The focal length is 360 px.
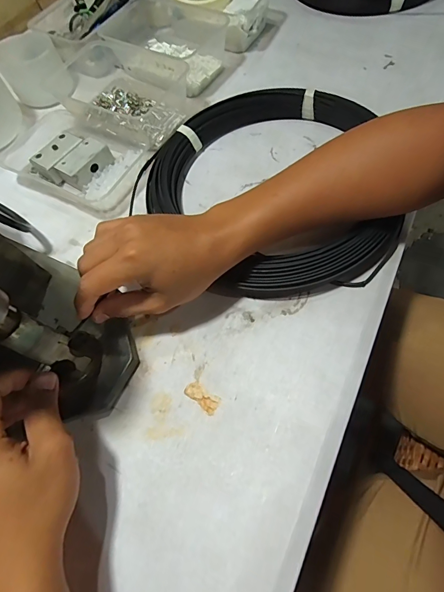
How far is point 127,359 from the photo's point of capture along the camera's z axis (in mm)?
354

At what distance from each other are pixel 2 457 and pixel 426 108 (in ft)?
1.388

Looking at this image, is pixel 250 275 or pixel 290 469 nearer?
pixel 290 469

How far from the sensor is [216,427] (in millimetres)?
331

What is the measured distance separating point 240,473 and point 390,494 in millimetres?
231

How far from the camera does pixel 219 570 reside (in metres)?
0.290

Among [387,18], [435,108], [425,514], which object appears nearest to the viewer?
[435,108]

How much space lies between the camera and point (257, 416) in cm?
32.6

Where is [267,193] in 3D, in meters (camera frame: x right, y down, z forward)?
(0.042, -0.094, 0.315)

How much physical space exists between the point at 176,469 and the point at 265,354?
11.7 cm

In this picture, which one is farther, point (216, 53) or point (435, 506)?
point (216, 53)

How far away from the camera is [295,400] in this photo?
32.4 cm

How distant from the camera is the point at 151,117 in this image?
49.3cm

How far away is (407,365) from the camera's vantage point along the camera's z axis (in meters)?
0.445

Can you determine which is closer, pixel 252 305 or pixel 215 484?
pixel 215 484

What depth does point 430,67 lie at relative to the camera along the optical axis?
1.544ft

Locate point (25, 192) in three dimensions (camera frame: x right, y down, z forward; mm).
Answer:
(-255, -139, 479)

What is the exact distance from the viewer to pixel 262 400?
1.083ft

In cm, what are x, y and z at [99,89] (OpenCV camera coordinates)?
(-19.4, -32.9, 54.5)

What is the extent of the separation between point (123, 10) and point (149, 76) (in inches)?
4.33

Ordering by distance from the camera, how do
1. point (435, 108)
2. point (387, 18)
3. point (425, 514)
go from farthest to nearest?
point (387, 18)
point (425, 514)
point (435, 108)

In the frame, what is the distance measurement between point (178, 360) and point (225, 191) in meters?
0.211

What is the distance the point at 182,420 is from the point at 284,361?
0.102 meters
